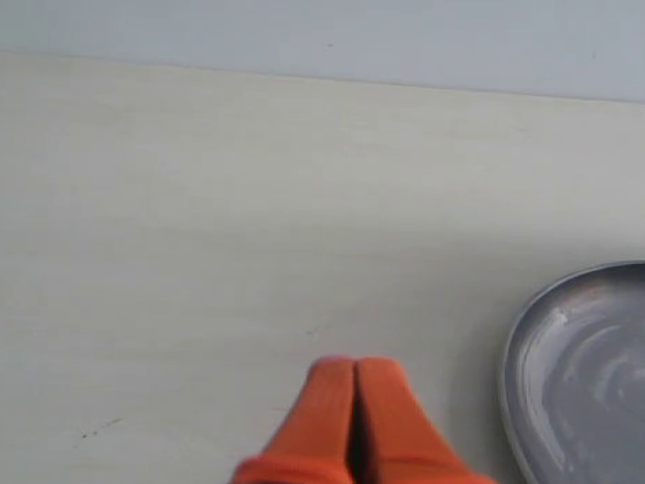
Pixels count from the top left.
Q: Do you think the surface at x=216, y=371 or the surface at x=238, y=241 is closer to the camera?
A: surface at x=216, y=371
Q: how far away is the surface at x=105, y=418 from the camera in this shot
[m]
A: 0.322
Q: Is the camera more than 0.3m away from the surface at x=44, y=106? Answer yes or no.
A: yes
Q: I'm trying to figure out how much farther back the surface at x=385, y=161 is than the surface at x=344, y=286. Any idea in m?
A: 0.125
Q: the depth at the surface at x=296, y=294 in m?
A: 0.396
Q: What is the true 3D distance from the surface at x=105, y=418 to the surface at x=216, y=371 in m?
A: 0.055
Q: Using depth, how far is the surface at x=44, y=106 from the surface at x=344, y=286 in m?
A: 0.323
